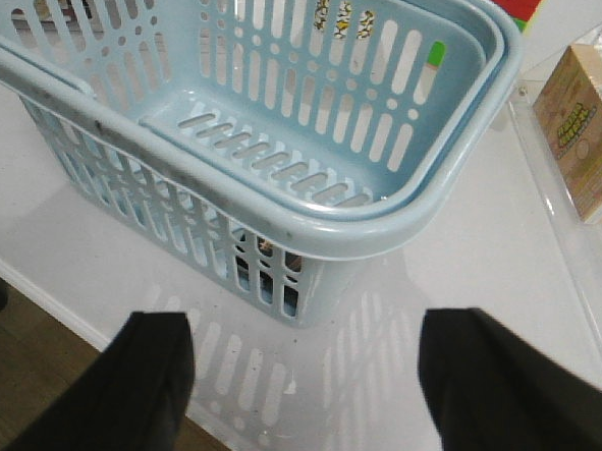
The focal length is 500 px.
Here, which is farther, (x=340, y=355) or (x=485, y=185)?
(x=485, y=185)

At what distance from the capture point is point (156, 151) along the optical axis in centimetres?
23.0

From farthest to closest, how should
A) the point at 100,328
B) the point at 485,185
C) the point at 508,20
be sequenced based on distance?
1. the point at 485,185
2. the point at 100,328
3. the point at 508,20

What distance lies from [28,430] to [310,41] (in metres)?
0.375

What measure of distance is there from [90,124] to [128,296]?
0.181 m

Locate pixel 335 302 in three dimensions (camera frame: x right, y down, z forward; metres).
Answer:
(0.024, 0.055, 0.356)

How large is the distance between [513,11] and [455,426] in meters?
0.515

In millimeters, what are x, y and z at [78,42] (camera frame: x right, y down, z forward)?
(-183, -151, 410)

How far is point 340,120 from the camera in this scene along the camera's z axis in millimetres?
480

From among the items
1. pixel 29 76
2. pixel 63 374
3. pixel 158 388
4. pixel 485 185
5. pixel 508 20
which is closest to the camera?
pixel 158 388

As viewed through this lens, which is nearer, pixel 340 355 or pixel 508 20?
pixel 508 20

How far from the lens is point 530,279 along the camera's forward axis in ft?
1.415

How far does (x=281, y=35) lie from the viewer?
0.412 m

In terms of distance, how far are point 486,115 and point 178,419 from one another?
228mm

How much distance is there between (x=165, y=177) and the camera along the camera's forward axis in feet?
0.787

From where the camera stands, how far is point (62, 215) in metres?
0.424

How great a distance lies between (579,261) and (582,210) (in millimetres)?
48

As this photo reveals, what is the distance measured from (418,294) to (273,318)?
4.74 inches

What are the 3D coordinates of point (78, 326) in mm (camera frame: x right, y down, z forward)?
(-164, 74, 373)

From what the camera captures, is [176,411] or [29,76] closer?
[176,411]

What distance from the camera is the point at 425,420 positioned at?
35.7cm

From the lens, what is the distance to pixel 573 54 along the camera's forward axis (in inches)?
18.79

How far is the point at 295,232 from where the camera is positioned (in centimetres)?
21.4
